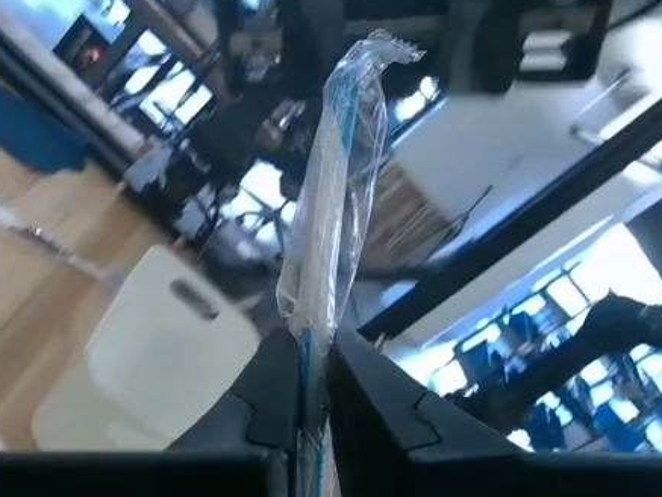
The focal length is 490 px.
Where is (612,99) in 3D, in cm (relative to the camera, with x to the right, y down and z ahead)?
(240.2, -128.3, 452.6)

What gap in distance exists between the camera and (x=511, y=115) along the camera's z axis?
466.3cm

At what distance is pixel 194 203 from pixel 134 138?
0.674ft

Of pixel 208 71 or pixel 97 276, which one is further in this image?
pixel 208 71

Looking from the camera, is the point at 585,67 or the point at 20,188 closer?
the point at 585,67

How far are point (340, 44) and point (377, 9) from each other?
24 millimetres

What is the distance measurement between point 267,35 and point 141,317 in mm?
312

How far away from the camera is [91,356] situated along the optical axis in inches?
15.47

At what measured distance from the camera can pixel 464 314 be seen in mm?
5002

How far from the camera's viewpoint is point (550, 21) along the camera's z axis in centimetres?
23.3

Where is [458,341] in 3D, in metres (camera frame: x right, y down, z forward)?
(1.230, 0.918, 4.982)

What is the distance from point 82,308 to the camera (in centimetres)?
42.3

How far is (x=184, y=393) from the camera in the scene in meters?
0.453

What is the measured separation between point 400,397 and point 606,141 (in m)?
0.706

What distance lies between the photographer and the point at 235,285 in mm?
675

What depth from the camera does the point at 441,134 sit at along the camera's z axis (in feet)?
15.662

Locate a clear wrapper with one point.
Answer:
(334, 206)

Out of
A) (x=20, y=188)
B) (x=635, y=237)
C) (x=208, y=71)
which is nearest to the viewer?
(x=20, y=188)
